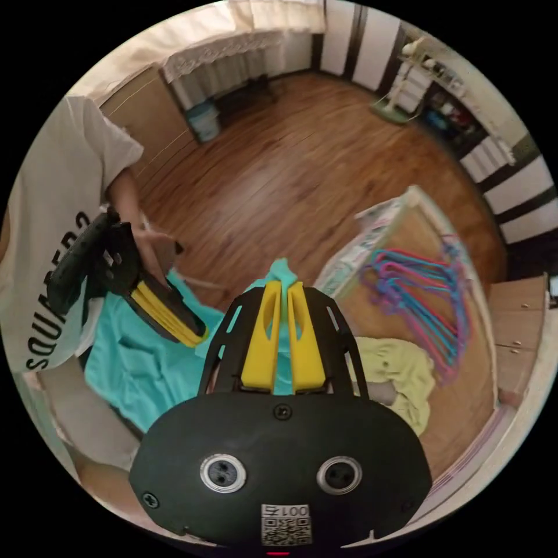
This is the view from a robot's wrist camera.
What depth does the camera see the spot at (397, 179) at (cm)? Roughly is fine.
Around 96 cm
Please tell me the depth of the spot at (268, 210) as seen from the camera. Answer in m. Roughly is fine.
Around 1.02 m
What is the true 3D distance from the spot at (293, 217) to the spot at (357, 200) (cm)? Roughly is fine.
Around 49 cm
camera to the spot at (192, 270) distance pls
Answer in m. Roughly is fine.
Around 1.06 m
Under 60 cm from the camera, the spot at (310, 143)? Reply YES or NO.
NO
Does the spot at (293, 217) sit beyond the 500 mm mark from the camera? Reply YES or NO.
YES
